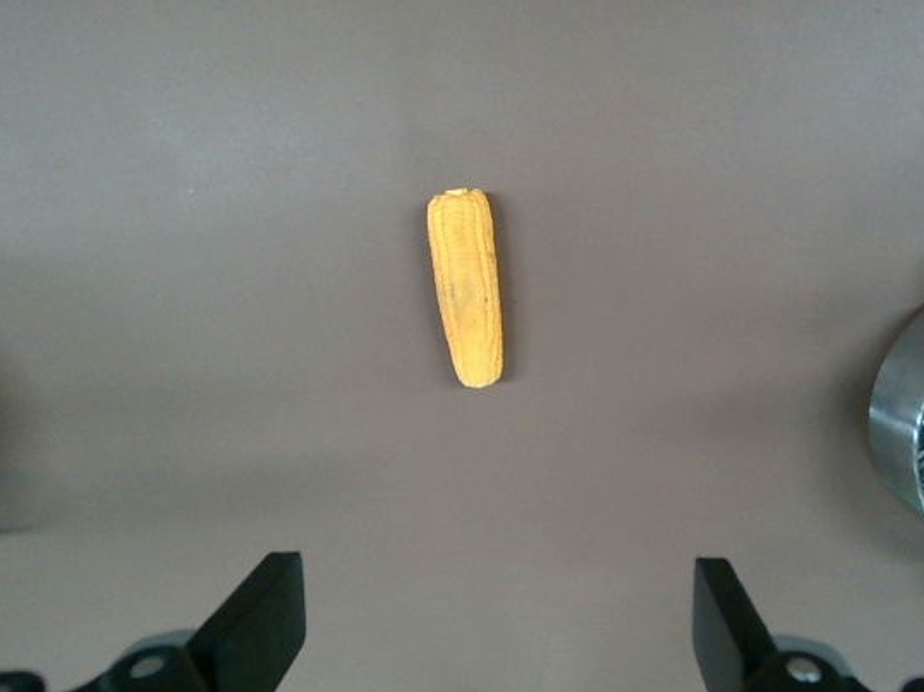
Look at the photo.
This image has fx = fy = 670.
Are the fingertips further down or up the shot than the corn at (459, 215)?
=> Down.
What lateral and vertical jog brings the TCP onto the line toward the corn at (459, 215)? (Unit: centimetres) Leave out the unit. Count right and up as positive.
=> -5.3, +10.6
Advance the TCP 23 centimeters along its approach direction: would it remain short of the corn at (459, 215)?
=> Yes.
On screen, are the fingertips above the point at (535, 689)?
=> Yes.
